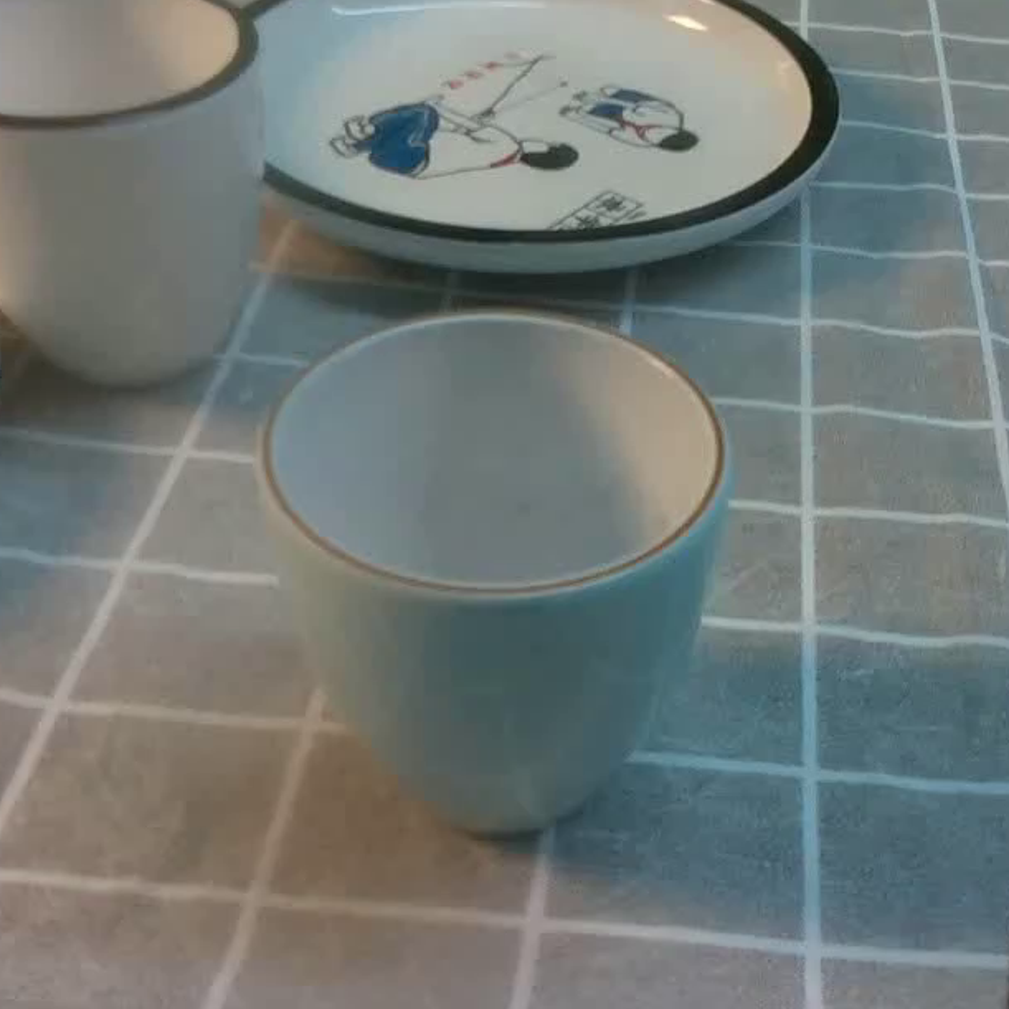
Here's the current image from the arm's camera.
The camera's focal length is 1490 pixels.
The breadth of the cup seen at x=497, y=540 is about 8 centimeters.
